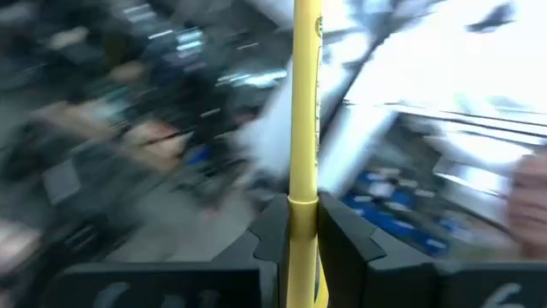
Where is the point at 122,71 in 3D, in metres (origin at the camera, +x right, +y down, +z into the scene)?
(-1.549, -0.849, 2.893)

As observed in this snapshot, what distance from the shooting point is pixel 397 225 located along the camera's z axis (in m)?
3.121

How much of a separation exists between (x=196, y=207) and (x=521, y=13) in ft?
12.508

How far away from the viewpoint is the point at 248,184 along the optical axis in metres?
3.186

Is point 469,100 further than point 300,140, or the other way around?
point 469,100

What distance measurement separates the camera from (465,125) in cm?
298.2

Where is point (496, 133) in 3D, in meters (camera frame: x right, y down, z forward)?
(2.332, -0.219, 2.899)

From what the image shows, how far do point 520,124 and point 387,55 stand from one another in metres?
1.523

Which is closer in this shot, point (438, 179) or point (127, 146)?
point (127, 146)

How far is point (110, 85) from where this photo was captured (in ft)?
9.363

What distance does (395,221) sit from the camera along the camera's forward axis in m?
3.124

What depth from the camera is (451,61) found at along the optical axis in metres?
2.914

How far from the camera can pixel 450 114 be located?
9.799ft

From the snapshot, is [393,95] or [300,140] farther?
[393,95]

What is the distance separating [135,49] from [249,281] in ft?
11.226

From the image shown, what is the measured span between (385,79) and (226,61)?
1.766m

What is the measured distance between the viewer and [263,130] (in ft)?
10.557

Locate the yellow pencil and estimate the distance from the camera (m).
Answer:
(305, 102), 0.088 m
